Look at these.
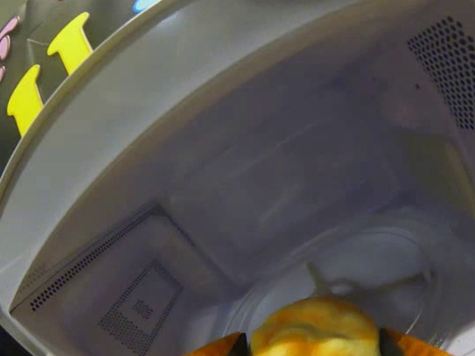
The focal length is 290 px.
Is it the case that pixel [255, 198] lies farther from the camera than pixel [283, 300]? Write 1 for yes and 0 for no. 1
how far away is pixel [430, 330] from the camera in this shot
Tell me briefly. Looking through the camera, pixel [430, 330] is about 0.116 m away.
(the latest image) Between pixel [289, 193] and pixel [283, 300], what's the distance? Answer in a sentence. The vector from pixel [289, 193] to pixel [283, 300] has a length of 0.128 m.
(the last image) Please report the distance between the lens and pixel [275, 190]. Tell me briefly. Pixel [275, 190] is at a depth of 0.305 m.
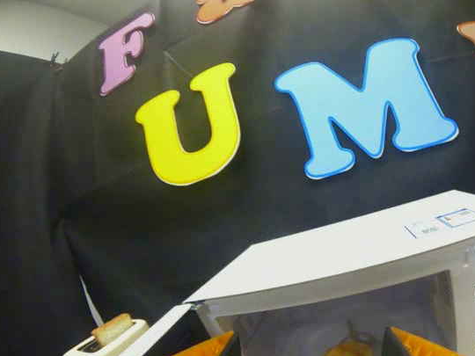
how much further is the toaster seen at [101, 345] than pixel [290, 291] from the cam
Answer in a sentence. The difference in camera distance, the toaster seen at [101, 345] minus pixel [290, 291], is 0.159 m.
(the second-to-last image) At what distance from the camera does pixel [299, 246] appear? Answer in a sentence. The estimated depth of pixel [299, 246] from the camera is 0.311 m.
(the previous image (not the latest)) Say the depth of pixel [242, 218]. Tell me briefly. In camera coordinates, pixel [242, 218] has a depth of 0.323 m.
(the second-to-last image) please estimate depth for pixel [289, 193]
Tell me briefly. By my estimate, pixel [289, 193] is 0.303 m from the camera.
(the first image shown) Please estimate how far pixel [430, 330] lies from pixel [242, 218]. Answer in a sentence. In the real scene, pixel [430, 330] and pixel [242, 218] are separated by 0.237 m, point to point.
